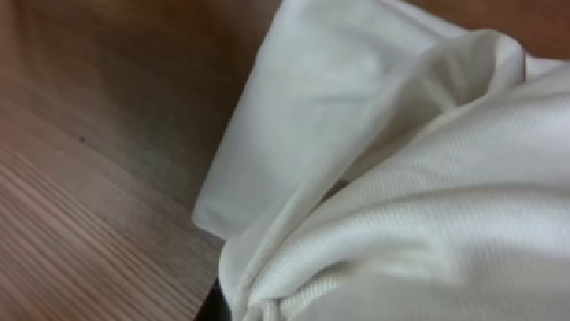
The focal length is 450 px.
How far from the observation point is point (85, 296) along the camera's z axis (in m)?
0.296

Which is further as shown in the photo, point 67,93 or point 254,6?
point 67,93

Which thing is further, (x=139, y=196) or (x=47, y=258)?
(x=47, y=258)

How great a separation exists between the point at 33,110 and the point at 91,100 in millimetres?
52

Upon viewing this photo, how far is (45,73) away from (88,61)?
1.48 inches

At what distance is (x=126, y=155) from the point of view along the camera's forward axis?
27.3cm

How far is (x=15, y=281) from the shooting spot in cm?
31.8

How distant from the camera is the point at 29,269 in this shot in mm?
312

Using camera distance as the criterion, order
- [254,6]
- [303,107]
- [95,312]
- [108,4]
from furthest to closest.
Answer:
[95,312], [108,4], [254,6], [303,107]

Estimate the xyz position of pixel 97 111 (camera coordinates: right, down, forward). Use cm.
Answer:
(-11.9, -3.1, 27.7)

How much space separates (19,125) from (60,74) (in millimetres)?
53

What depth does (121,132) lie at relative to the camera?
0.272 meters

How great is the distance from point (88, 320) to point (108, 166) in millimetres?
106

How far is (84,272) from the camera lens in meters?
0.295

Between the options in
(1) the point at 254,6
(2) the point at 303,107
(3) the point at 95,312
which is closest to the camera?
(2) the point at 303,107

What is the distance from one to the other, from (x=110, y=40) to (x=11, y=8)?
90 millimetres

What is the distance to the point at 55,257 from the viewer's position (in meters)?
0.302

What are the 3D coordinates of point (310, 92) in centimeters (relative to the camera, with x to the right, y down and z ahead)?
(1.0, -2.8, 18.1)

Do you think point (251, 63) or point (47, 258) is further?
point (47, 258)

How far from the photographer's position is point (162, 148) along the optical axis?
263mm

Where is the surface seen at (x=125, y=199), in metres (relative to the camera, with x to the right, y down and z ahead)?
(-0.100, 0.024, 0.277)

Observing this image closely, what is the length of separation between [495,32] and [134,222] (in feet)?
0.734

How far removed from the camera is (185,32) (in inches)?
9.82
